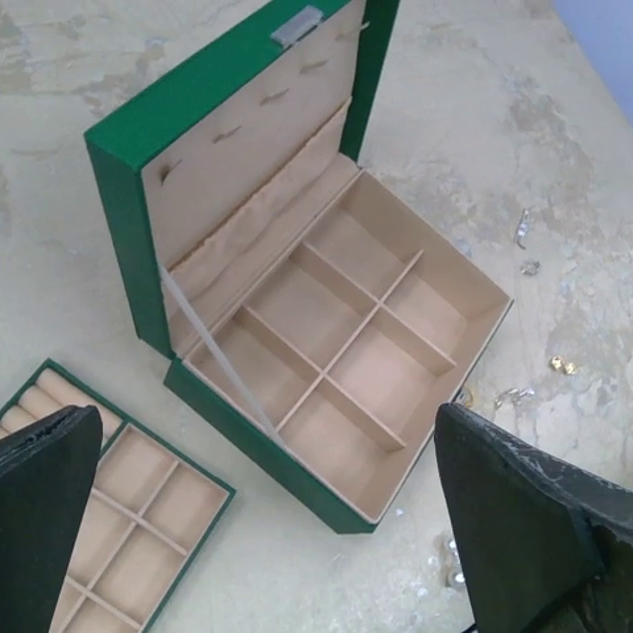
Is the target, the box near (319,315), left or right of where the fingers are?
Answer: right
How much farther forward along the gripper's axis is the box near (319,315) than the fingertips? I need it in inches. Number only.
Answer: 9.3
